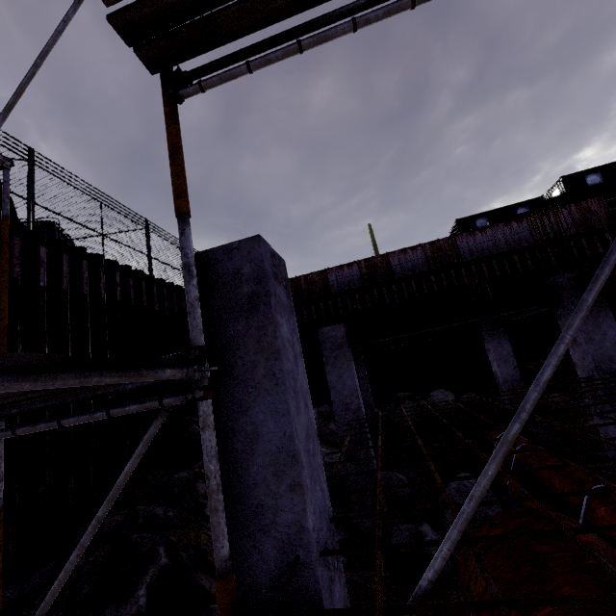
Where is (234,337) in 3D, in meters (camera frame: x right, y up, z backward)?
(-0.49, -0.20, -2.05)

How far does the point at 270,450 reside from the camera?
187 cm

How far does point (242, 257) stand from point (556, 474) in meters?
7.24

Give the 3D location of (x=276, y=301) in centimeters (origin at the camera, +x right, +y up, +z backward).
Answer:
(-22, 4, -216)

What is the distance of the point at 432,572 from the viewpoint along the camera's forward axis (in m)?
1.35

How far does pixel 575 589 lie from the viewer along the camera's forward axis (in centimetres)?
171

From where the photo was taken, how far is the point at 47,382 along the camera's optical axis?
2.97 feet

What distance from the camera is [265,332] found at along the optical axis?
6.60ft

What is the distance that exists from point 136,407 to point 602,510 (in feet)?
21.4

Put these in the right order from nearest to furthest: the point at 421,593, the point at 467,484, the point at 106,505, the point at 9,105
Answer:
1. the point at 421,593
2. the point at 106,505
3. the point at 9,105
4. the point at 467,484

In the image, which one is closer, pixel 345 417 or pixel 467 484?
pixel 345 417

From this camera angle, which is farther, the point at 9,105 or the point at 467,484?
the point at 467,484

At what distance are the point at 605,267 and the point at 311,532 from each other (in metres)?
2.01

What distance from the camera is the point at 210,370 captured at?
1.69 meters

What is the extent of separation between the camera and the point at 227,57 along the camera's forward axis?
205 centimetres

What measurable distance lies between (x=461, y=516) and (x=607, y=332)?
666 centimetres

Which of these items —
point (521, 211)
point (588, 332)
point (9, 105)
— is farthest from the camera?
point (521, 211)

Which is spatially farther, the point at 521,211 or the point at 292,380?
the point at 521,211

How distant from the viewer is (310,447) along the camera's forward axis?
213 cm

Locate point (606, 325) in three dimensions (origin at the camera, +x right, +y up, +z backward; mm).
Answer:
(5636, -336, -5809)

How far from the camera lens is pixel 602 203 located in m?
17.1

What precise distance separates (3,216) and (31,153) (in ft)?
15.3

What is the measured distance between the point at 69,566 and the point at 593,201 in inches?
956
